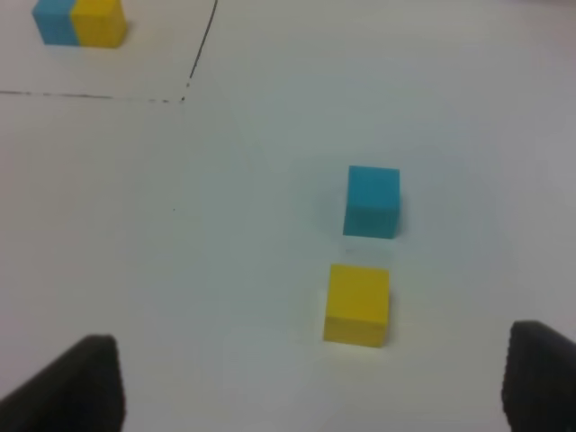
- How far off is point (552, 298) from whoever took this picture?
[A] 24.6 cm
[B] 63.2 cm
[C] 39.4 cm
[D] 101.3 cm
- [C]
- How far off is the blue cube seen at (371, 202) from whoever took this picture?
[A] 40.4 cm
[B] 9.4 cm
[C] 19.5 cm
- [A]
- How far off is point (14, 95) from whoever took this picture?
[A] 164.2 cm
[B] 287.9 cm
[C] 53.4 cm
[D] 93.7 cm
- [C]
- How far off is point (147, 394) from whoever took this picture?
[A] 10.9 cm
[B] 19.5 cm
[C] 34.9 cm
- [C]
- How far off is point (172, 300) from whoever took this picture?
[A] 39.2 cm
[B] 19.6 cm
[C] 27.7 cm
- [A]
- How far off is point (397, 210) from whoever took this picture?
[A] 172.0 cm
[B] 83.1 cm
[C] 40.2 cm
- [C]
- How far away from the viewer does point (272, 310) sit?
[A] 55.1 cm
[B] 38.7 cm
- [B]
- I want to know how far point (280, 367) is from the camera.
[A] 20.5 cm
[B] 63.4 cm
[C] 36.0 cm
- [C]
